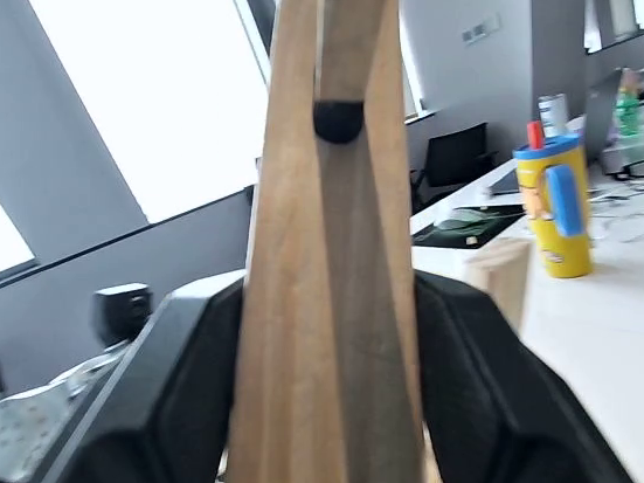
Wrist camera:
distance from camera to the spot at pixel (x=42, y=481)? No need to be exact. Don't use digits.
Four centimetres.

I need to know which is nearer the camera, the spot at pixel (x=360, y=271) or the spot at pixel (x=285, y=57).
The spot at pixel (x=360, y=271).

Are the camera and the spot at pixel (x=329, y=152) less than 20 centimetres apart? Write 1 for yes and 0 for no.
1

